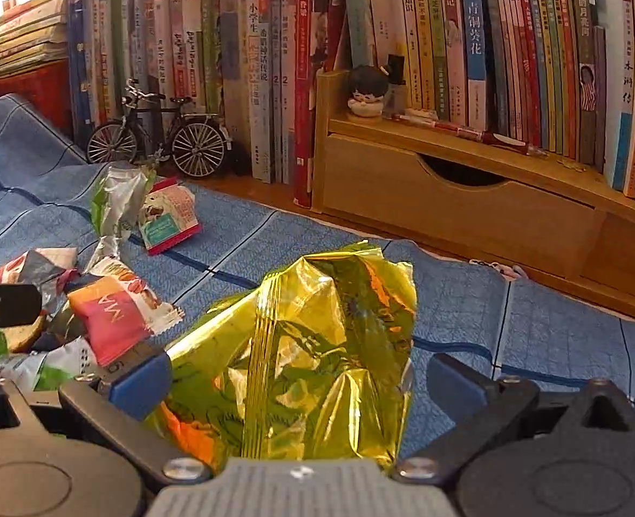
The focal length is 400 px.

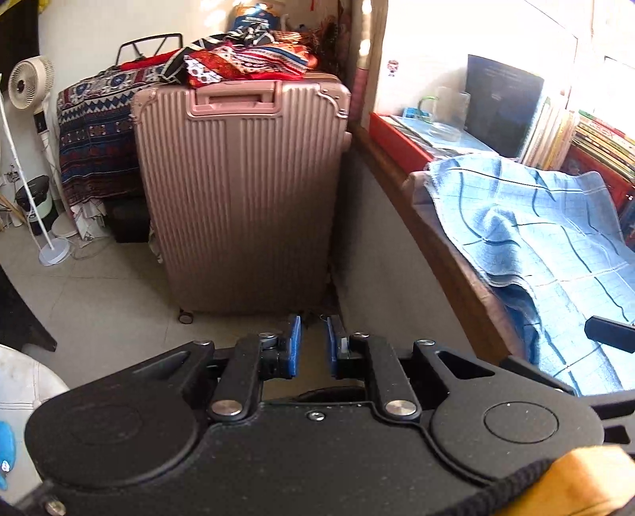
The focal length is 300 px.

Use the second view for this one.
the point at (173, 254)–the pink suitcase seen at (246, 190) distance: 11.6 inches
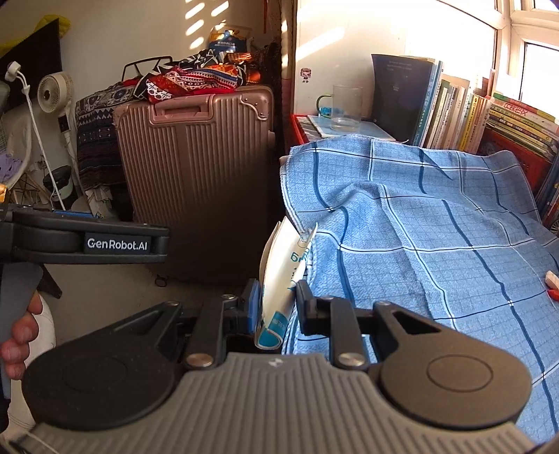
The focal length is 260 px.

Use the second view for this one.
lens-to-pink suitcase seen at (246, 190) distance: 25.8 inches
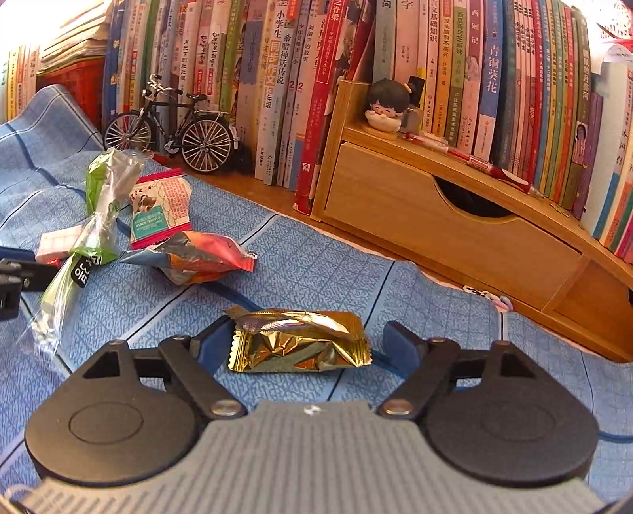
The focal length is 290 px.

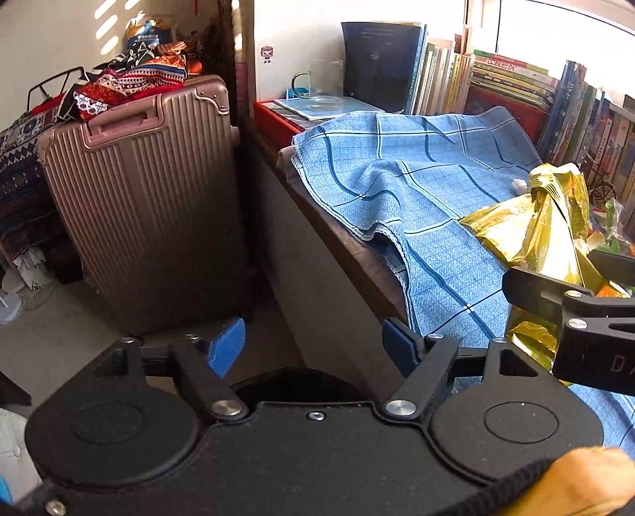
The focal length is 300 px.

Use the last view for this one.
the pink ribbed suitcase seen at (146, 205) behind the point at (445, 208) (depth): 10.1 inches
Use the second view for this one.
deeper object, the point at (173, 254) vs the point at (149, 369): the point at (173, 254)
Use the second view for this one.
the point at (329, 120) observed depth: 22.5 inches
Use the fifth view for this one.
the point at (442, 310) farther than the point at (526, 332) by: 4.3 inches
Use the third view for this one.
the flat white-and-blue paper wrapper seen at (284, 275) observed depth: 6.2 inches
